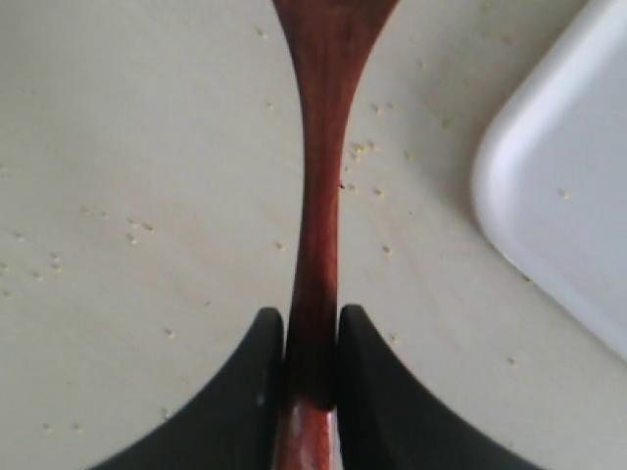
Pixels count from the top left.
(1) The surface at 516,438 is how far from the camera?
A. 27 cm
B. 18 cm
C. 12 cm
Solution: B. 18 cm
(2) Need depth of the surface at 285,210 from the camera.
A. 17 cm
B. 11 cm
C. 7 cm
Solution: A. 17 cm
(3) How far is it from the surface at 456,409 over to the surface at 608,91?
A. 19 cm
B. 12 cm
C. 8 cm
Solution: B. 12 cm
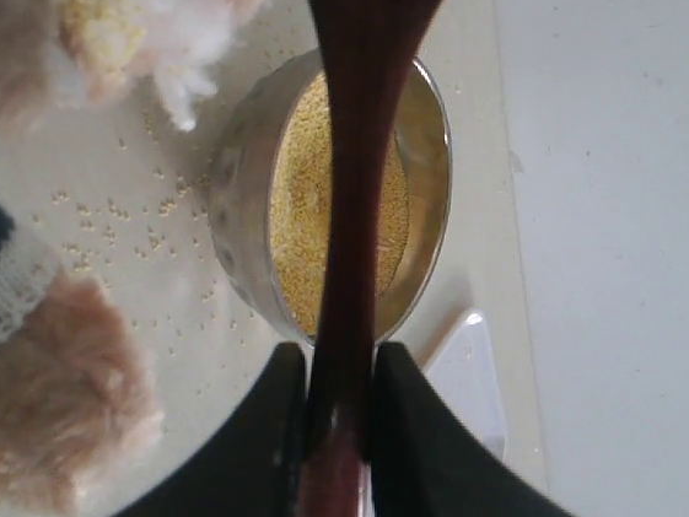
(4) The surface at 660,466 is how far from the camera?
A. 42 cm
B. 62 cm
C. 29 cm
D. 91 cm
Solution: B. 62 cm
(5) Need depth of the surface at 303,118 from the camera.
A. 70 cm
B. 42 cm
C. 25 cm
Solution: C. 25 cm
(6) How far is it from the surface at 660,466 over to the surface at 303,118?
A. 56 cm
B. 28 cm
Solution: A. 56 cm
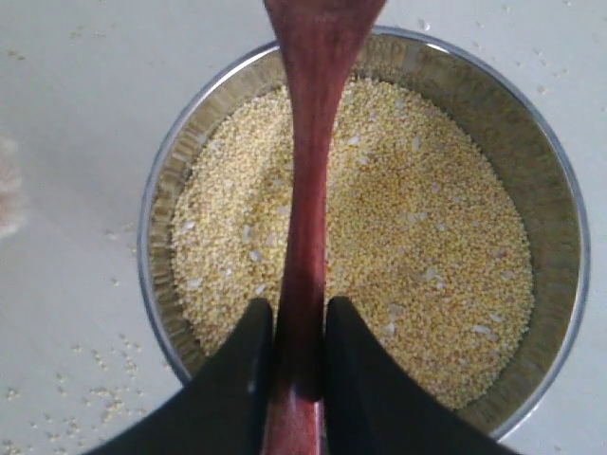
(7) The surface at 437,19 is how far from the camera?
A. 48 cm
B. 23 cm
Solution: B. 23 cm
(8) Need depth of the surface at 155,285 from the camera.
A. 14 cm
B. 8 cm
Solution: A. 14 cm
(9) How far is it from the surface at 155,285 over to the surface at 584,185?
A. 9 cm
B. 19 cm
C. 41 cm
Solution: B. 19 cm
